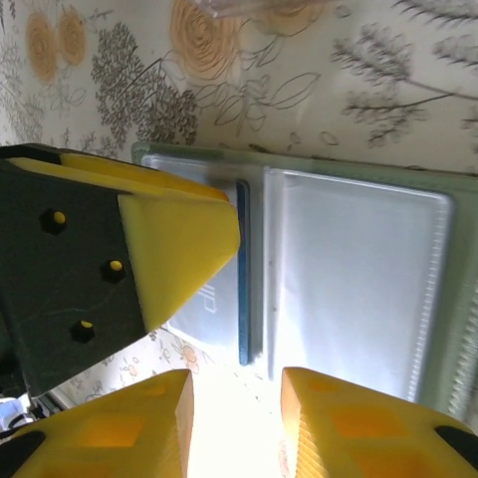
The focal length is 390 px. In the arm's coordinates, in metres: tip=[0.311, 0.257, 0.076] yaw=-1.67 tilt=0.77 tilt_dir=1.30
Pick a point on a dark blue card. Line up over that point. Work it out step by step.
Dark blue card: at (243, 299)
Where the gripper would land: (350, 304)
Gap right in the picture ≈ -0.047 m
Gap up in the picture ≈ -0.013 m
Picture right, in the arm's axes = (cos(yaw), sin(yaw)) = (cos(-1.67), sin(-1.67)) = (-0.099, -0.995)
Picture up, in the arm's axes = (-sin(yaw), cos(yaw)) = (0.995, -0.099)
Move = gap right × picture right + gap up × picture up = -0.047 × (-0.099, -0.995) + (-0.013) × (0.995, -0.099) = (-0.008, 0.048) m
Goal = tip + move = (0.311, 0.257) + (-0.008, 0.048) = (0.303, 0.305) m
Length of the move = √((-0.008)² + 0.048²) = 0.049 m
Lined up already (within 0.02 m)? 0.049 ≥ 0.02, so no
